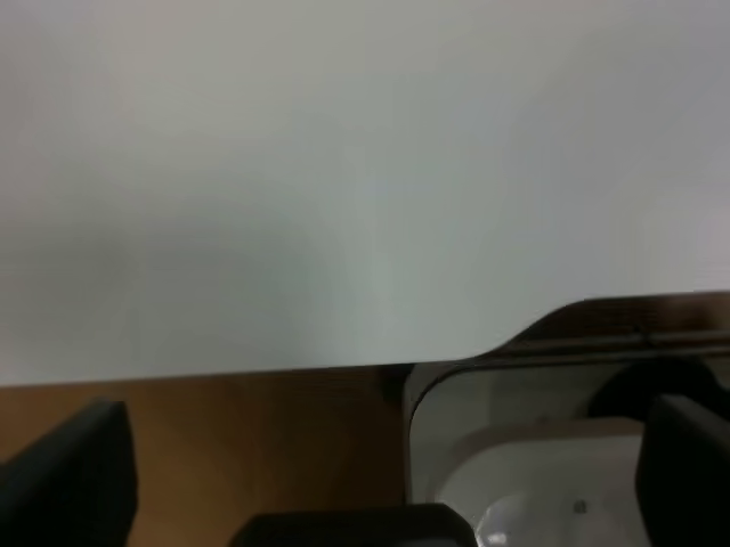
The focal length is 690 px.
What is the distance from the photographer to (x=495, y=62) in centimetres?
28.7

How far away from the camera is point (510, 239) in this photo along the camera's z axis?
0.293 m

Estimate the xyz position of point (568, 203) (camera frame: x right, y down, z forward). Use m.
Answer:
(0.086, -0.028, 0.292)

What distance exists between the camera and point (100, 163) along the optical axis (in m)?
0.289

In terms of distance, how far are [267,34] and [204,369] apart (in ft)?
0.469

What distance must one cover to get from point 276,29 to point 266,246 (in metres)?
0.089

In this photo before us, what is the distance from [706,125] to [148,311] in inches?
9.68

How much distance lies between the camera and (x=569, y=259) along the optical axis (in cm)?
29.5

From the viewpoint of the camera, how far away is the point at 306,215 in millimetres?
291

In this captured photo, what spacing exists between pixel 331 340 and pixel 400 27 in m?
0.134

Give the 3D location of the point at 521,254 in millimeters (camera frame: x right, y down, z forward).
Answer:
(67, -6, 294)

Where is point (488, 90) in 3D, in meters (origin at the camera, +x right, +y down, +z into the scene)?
(0.052, -0.074, 0.288)

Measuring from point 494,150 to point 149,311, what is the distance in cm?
16.1

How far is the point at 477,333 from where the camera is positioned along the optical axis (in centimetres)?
29.9

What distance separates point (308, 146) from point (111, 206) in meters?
0.086

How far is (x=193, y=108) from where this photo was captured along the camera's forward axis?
0.939ft

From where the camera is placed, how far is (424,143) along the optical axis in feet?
0.948

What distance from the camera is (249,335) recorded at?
0.980 ft
